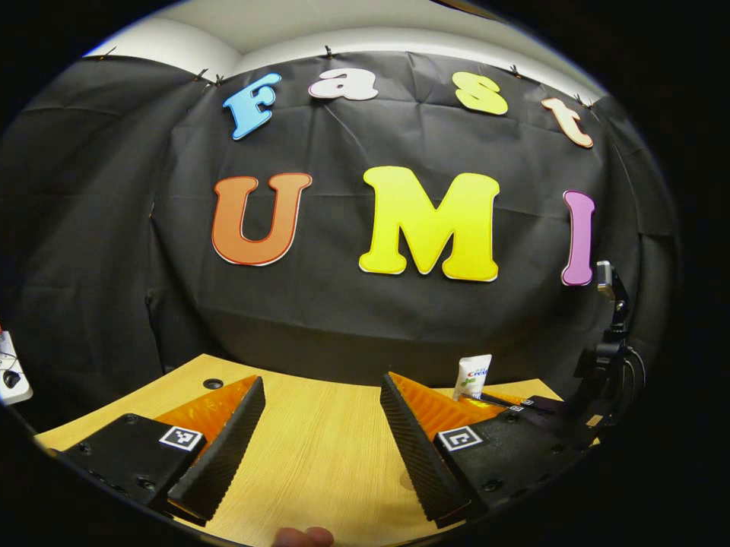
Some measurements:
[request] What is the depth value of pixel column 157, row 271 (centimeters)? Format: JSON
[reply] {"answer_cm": 58}
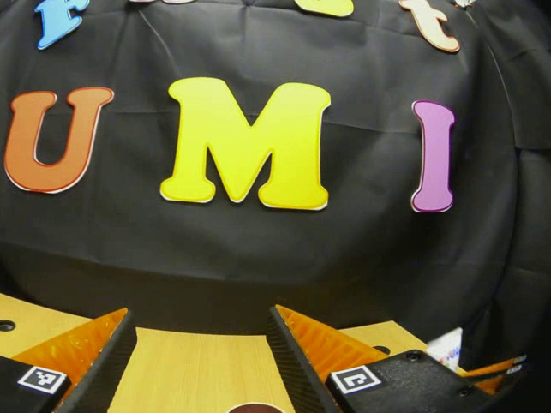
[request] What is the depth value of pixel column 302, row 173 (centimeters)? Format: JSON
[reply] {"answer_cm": 57}
